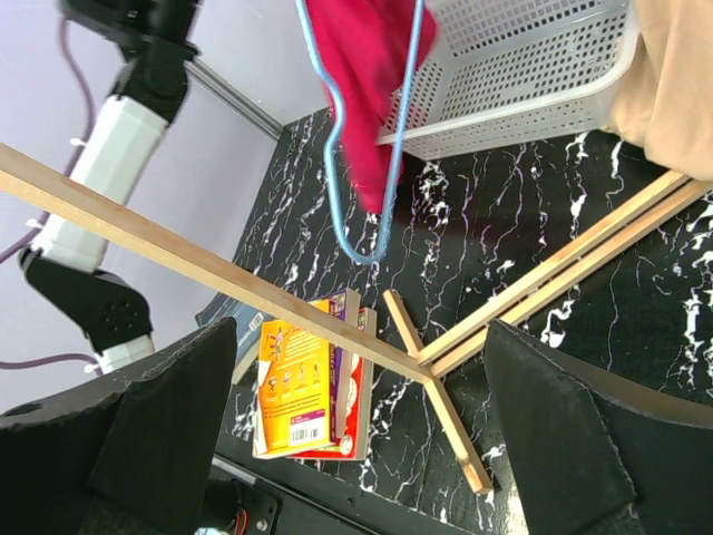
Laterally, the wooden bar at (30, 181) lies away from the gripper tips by 17.4 centimetres to the left.
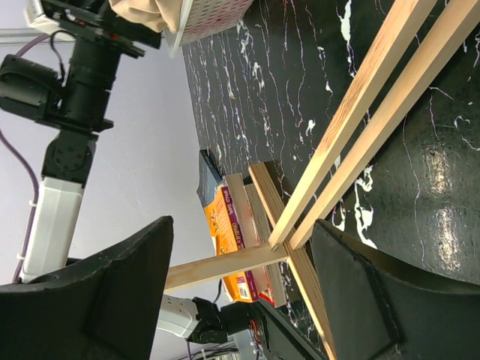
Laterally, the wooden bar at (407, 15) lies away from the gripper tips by 7.6 centimetres to the right.
